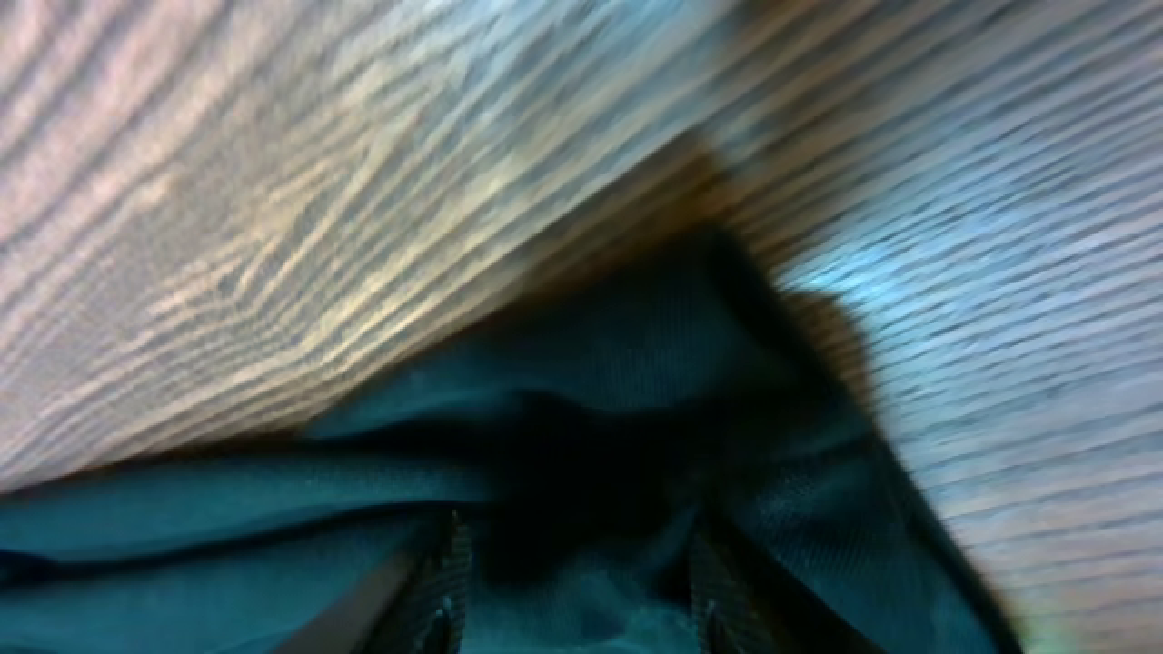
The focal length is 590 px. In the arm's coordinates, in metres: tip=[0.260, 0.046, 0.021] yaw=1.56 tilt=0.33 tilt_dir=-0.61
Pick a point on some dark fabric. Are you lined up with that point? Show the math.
Dark fabric: at (631, 411)
Where the gripper would land: (600, 425)
Gap right in the image ~ 0.006 m
Gap up in the image ~ 0.005 m
Image right, in the arm's axes = (cos(yaw), sin(yaw)) = (cos(1.56), sin(1.56)) = (0.011, 1.000)
Image up, in the arm's axes = (-sin(yaw), cos(yaw)) = (-1.000, 0.011)
Move = gap right * image right + gap up * image up = 0.006 * (0.011, 1.000) + 0.005 * (-1.000, 0.011) = (-0.005, 0.006) m
New position = tip + move = (0.260, 0.046) + (-0.005, 0.006) = (0.255, 0.052) m
Distance to move = sqrt((-0.005)**2 + 0.006**2) = 0.008 m
Lined up (within 0.02 m)? 0.008 < 0.02, so yes
